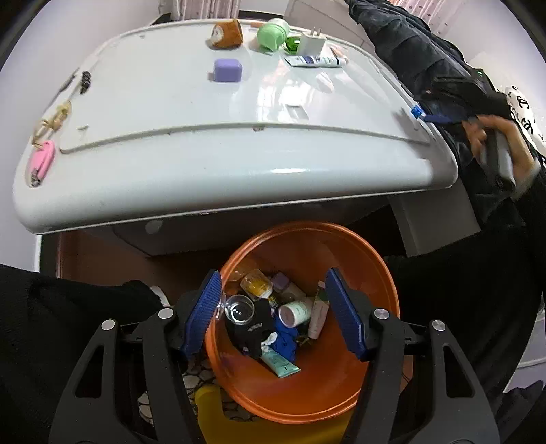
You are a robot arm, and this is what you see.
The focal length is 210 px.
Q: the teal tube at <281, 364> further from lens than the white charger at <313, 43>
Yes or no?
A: Yes
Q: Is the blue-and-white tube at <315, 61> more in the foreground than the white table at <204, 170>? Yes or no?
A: No
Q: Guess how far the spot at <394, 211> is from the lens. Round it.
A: 50 cm
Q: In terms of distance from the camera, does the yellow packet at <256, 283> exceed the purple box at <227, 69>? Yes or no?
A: Yes
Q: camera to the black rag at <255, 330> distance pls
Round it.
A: 33 cm
